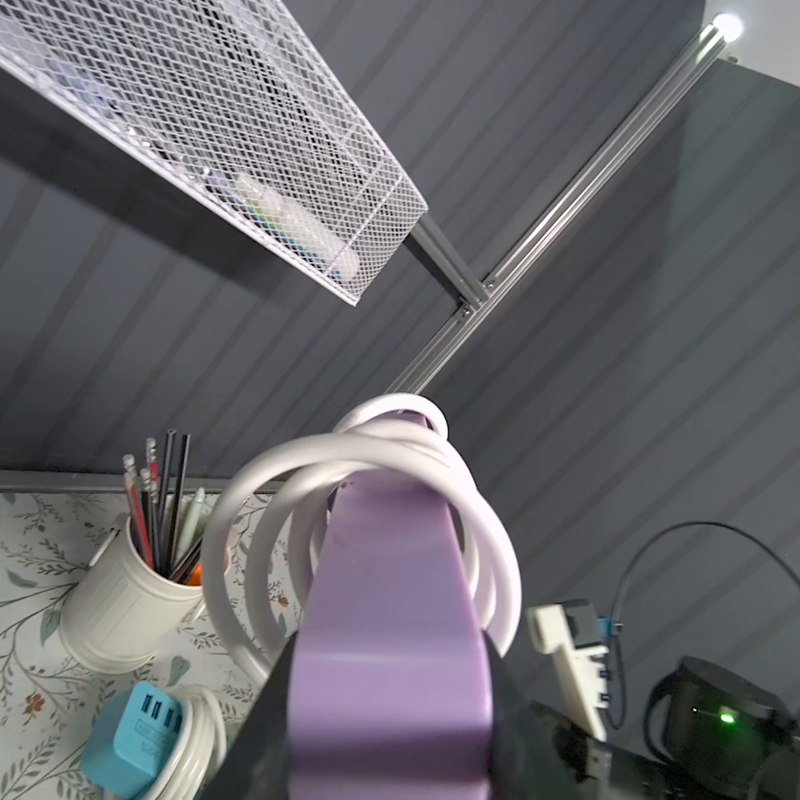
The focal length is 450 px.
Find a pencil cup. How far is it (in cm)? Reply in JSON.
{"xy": [125, 607], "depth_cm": 35.8}
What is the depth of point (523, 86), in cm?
53.5
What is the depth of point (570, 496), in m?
0.674
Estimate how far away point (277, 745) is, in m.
0.069
